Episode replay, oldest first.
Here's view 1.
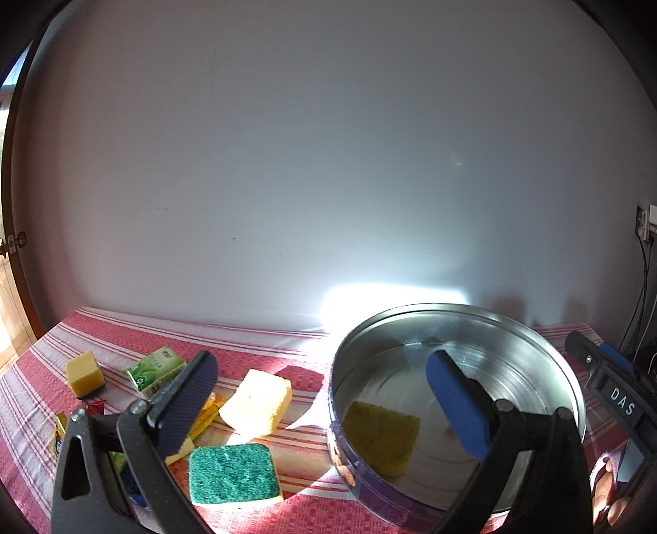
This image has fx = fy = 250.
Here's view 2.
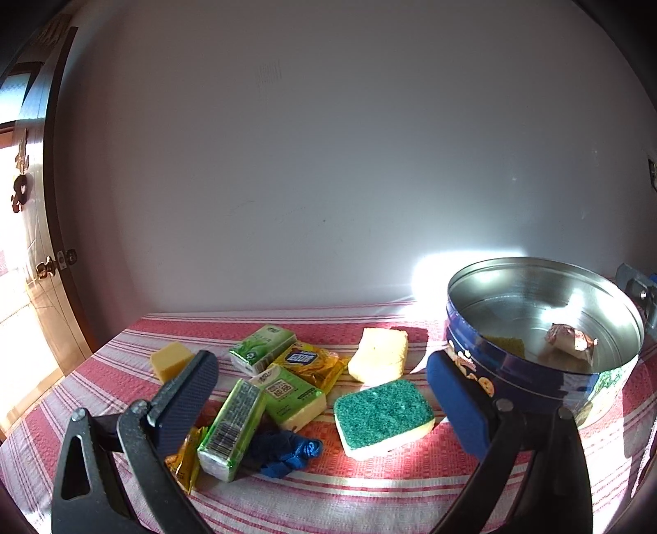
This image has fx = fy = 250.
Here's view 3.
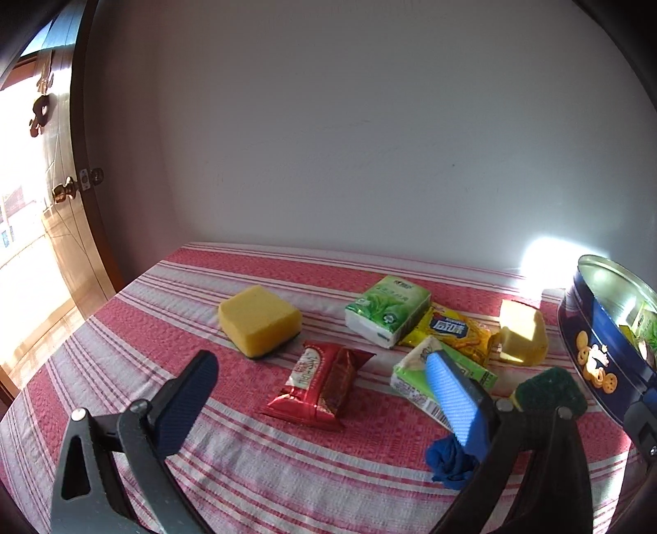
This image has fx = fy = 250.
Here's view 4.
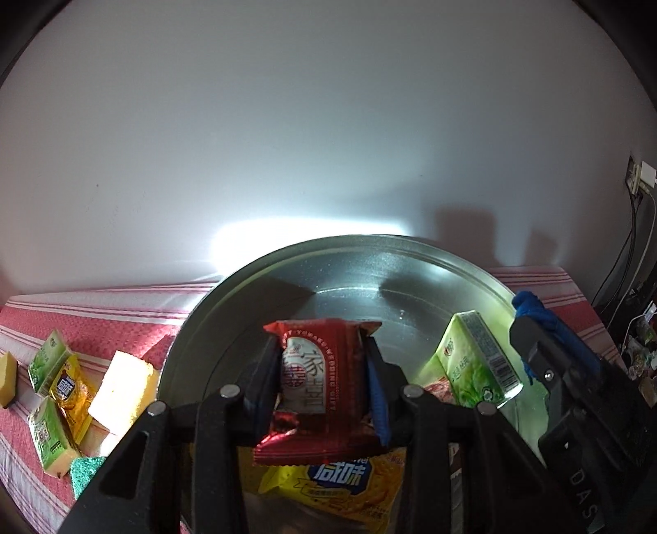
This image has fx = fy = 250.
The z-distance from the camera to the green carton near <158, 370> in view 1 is 9.3 inches.
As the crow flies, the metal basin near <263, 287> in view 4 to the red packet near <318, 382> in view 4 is 5.2 inches.
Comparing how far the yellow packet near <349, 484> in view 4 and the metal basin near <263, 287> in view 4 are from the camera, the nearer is the yellow packet.
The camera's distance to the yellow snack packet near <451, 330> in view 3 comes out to 7.7 inches.
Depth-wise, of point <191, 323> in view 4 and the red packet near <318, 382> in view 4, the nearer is the red packet near <318, 382> in view 4.
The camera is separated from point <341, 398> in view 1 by 8.9 inches.
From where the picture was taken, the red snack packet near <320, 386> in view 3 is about 5.9 inches away.
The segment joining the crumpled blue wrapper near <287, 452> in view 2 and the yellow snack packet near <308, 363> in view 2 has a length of 4.4 inches.
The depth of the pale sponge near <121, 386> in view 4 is 5.8 inches.
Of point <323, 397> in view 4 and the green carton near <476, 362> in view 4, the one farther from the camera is the green carton near <476, 362> in view 4.
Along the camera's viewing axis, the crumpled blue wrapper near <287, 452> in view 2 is 5.8 inches out.
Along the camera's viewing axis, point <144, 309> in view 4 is 9.6 inches out.
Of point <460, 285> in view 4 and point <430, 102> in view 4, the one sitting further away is point <460, 285> in view 4.
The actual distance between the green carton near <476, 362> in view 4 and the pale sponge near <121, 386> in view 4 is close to 10.9 inches.
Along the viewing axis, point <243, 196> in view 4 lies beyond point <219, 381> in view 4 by 2.0 inches.
